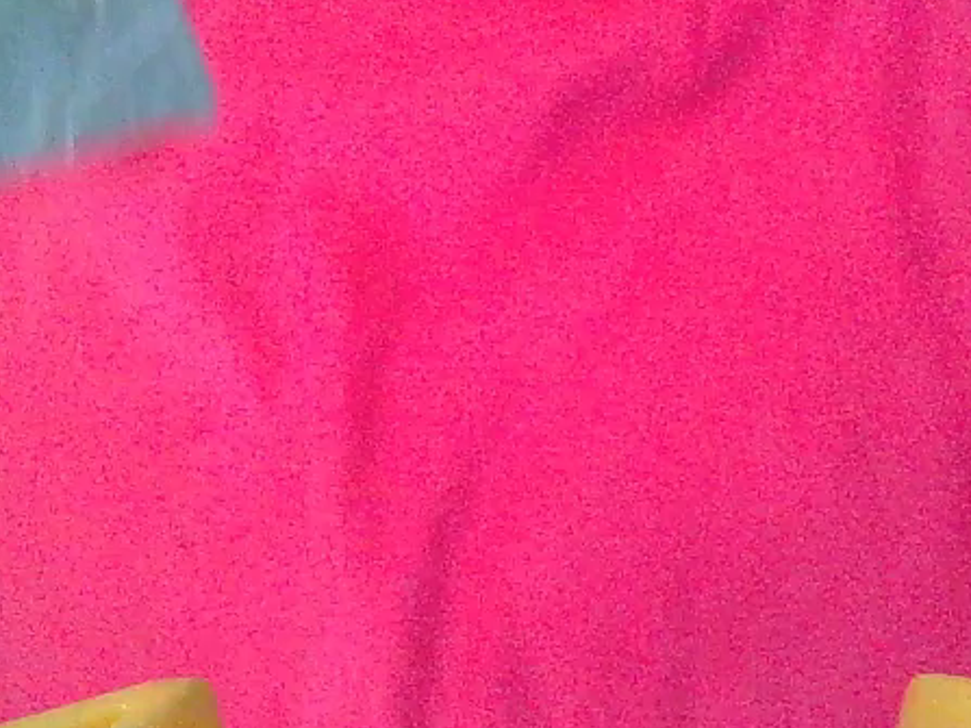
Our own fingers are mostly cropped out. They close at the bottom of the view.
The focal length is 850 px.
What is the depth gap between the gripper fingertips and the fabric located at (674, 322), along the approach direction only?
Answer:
0.132 m.
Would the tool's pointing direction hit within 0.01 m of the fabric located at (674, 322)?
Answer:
No.
